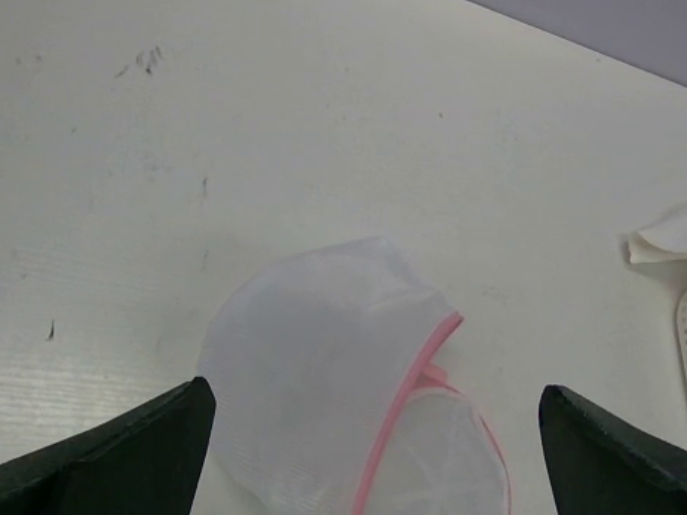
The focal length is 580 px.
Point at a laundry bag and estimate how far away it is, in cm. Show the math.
Position in the image: (297, 352)
Opposite edges: (230, 477), (472, 405)
Span in the image = √((472 − 230)² + (477 − 405)²) = 252 px
True span ≈ 18.9 cm
Distance = focal length × true span ÷ span in the image = 580 × 18.9 ÷ 252 = 43.5 cm
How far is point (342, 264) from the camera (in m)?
0.45
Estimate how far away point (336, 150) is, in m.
0.47
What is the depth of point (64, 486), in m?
0.09
